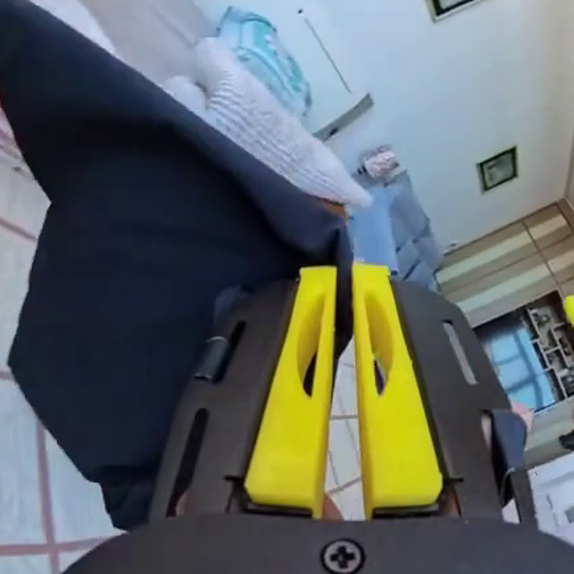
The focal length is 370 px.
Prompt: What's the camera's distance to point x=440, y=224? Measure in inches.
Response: 197.7 inches

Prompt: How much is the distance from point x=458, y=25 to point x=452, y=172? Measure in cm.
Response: 195.6 centimeters

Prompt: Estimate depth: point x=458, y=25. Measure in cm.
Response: 244.8 centimeters

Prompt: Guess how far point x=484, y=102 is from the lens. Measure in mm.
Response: 3232 millimeters

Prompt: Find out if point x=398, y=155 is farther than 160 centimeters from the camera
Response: Yes

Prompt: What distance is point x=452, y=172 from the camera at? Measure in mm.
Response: 4112 millimeters

